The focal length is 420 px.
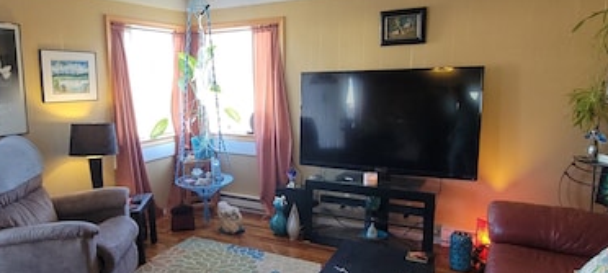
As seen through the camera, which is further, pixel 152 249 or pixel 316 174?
pixel 316 174

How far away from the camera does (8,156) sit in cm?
223

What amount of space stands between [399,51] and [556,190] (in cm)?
145

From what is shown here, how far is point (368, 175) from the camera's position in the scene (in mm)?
3316

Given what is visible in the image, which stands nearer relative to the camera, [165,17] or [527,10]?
[527,10]

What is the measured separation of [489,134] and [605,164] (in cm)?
73

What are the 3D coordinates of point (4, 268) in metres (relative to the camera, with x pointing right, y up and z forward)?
(-1.52, -0.67, 1.93)

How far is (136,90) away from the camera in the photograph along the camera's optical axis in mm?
3677

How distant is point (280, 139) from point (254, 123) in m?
0.34

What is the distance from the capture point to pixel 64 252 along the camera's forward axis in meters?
1.97

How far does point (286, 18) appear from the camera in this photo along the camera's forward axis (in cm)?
372

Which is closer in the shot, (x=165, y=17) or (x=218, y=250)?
(x=218, y=250)

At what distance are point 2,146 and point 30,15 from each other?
3.26 feet

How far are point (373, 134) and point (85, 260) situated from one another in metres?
2.17

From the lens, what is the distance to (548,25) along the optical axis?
3029 mm

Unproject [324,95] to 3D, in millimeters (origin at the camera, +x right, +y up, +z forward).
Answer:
(141, 326, 3425)

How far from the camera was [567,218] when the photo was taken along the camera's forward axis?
7.79 feet

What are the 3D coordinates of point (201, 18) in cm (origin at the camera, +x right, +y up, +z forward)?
(-101, 114, 399)

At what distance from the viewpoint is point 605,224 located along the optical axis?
233 centimetres

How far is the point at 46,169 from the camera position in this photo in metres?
2.84

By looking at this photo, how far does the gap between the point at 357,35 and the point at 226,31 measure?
128 centimetres
